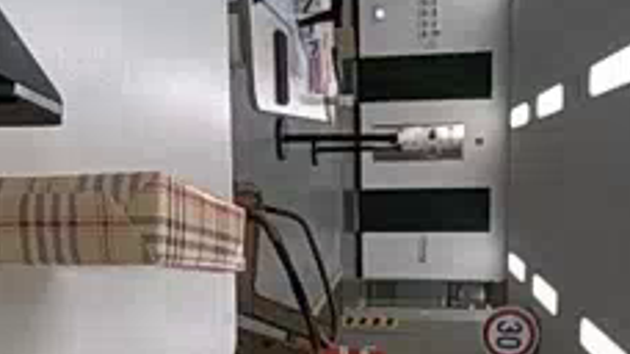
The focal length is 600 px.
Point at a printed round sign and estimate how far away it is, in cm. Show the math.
Pixel: (509, 336)
Edges: (484, 336), (537, 336)
Apparent span = 537 - 484 = 53 px
True span ~ 41.4 cm
Depth = focal length * true span / apparent span = 600 * 41.4 / 53 = 468.7 cm
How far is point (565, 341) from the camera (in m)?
6.548
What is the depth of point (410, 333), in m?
8.161
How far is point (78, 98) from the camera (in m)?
0.373
